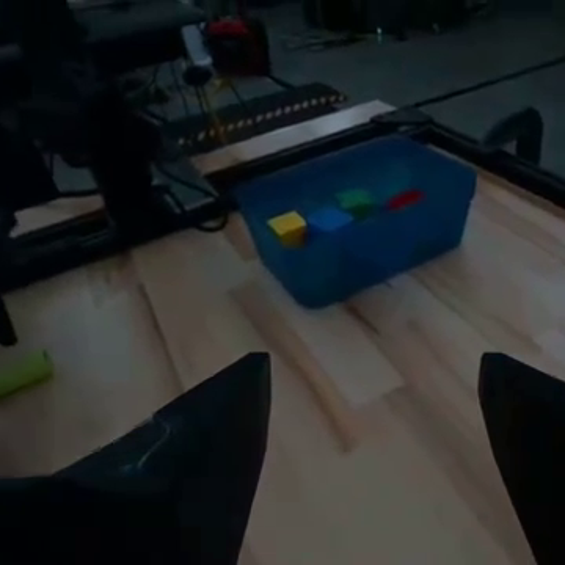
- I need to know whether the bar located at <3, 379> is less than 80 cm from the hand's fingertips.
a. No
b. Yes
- b
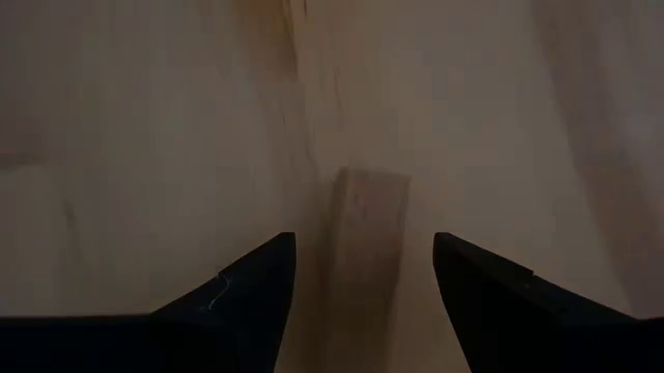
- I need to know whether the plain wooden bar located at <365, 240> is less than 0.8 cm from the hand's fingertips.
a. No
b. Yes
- a
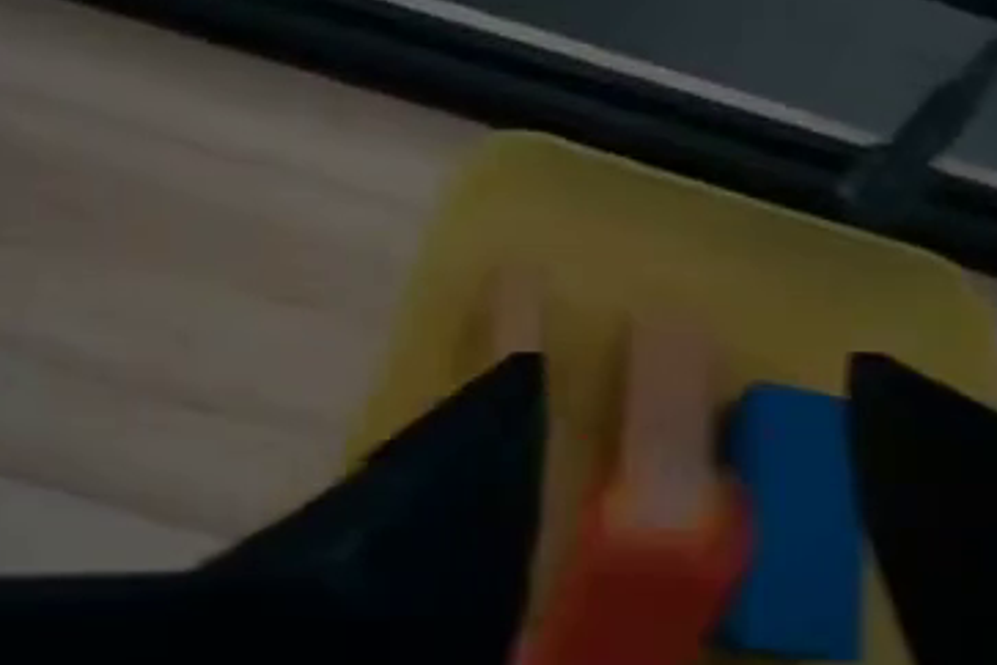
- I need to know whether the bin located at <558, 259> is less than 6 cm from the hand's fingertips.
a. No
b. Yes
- a
